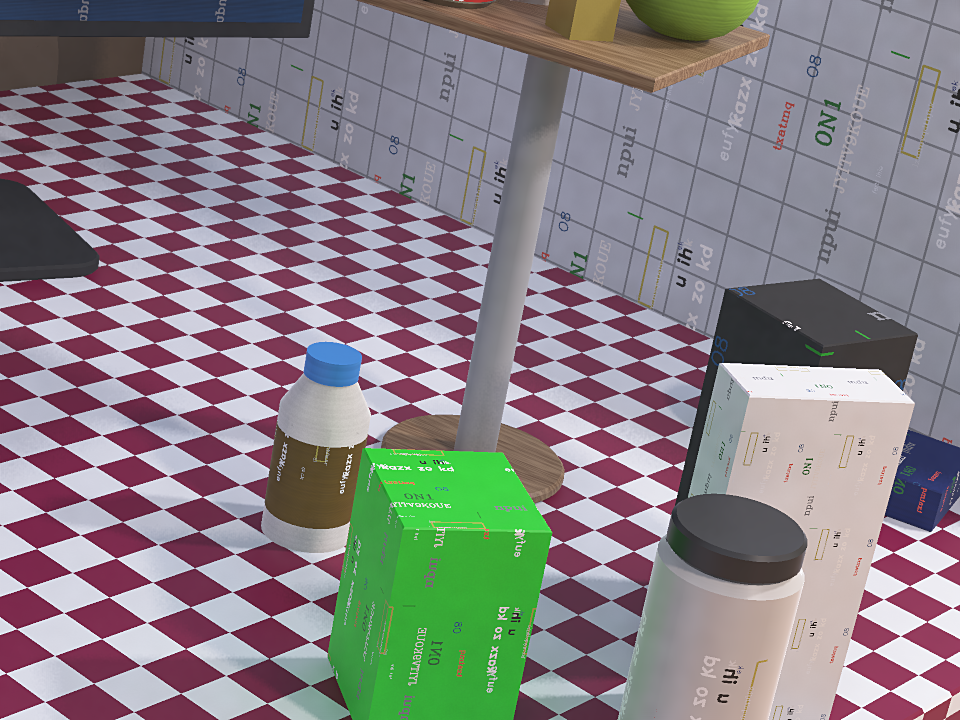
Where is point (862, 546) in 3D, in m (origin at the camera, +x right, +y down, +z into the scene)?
(0.189, 0.092, 1.112)

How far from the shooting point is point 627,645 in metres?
1.202

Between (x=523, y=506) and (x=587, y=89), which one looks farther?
(x=587, y=89)

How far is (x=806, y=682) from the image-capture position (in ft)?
3.734

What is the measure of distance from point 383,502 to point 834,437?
0.218 m

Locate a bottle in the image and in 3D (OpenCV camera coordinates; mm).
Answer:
[317,453], at (-87, 50, 1211)

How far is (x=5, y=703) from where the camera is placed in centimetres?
104.9

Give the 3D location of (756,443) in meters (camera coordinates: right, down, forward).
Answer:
(0.131, 0.040, 1.067)

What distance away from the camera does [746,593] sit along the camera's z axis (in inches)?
39.69

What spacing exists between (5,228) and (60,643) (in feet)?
1.751

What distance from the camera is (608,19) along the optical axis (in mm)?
1207

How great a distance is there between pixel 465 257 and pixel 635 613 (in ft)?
1.729

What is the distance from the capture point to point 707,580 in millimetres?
1011

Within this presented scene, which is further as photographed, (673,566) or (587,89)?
(587,89)

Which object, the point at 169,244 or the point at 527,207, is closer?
the point at 527,207

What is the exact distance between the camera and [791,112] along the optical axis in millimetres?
1559

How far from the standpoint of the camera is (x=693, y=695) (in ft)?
3.371

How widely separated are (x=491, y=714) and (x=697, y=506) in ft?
0.474
